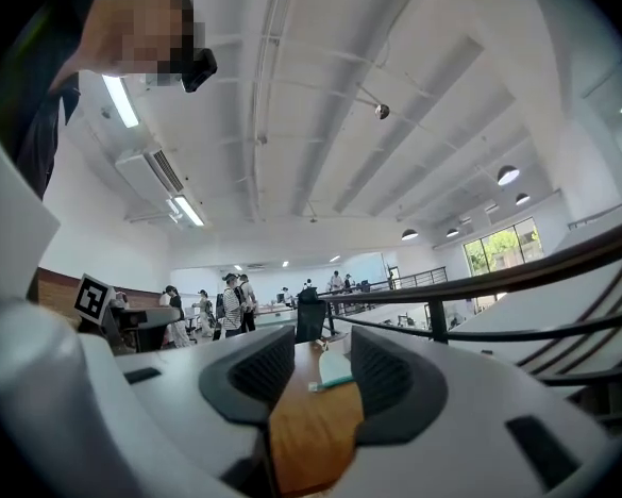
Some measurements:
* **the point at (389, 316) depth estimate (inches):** 175.2
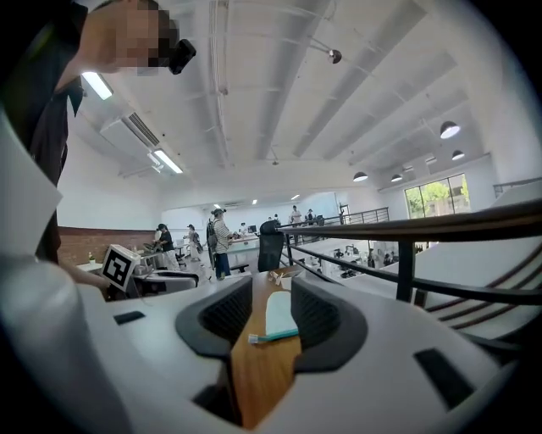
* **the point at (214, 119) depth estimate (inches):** 87.1
